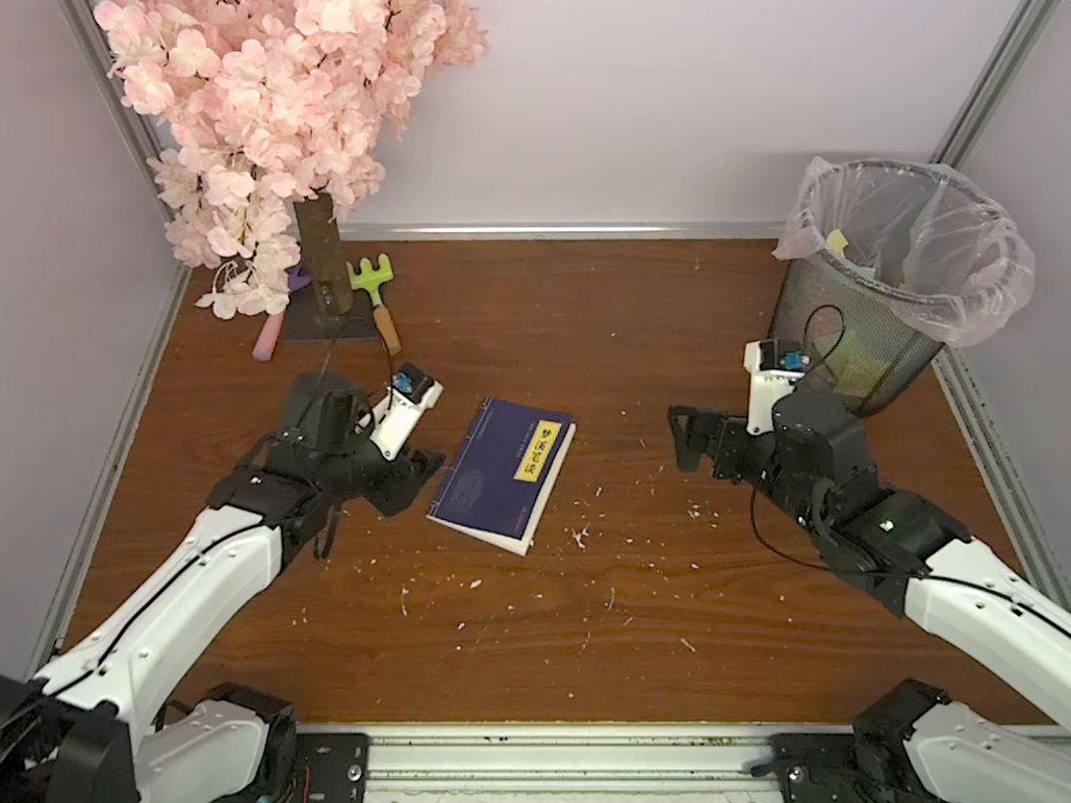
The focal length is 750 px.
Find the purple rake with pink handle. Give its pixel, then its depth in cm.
(265, 344), 107.5 cm
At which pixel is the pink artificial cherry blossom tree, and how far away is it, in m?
(291, 8), 0.631 m
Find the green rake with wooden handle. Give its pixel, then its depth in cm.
(368, 277), 116.0 cm
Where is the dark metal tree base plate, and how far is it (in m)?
(313, 313), 1.131 m
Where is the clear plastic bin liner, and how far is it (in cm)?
(938, 251), 93.6 cm
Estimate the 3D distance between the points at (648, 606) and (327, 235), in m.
0.610
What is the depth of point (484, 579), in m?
0.879
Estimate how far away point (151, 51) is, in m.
0.648
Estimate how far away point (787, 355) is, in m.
0.704
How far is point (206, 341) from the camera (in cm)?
111.3
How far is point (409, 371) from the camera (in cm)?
74.2
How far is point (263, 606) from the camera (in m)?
0.863
